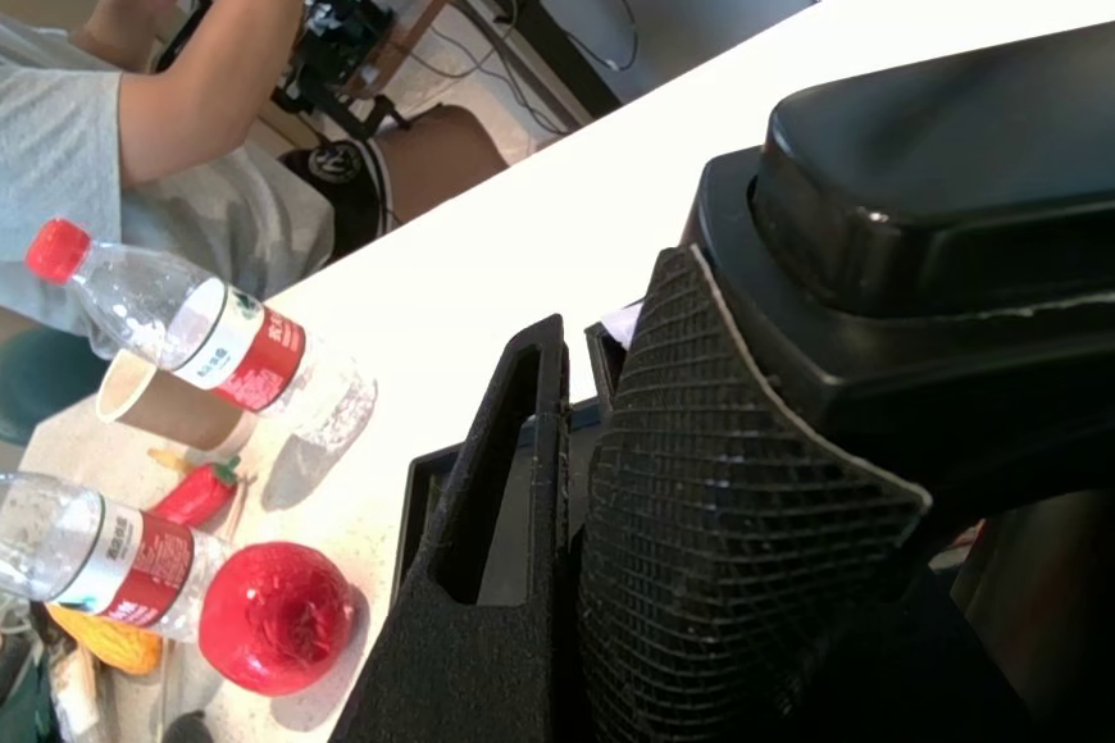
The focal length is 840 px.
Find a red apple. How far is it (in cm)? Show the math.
Position in the image: (274, 618)
Opposite edges: (250, 691), (304, 546)
Apparent size = sqrt((304 - 250)^2 + (691 - 546)^2) = 155 px
Real size ≈ 7.7 cm
Depth = focal length * real size / apparent size = 840 * 7.7 / 155 = 41.7 cm
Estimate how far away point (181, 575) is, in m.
0.482
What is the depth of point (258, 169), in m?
1.090
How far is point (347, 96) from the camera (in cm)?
108.4
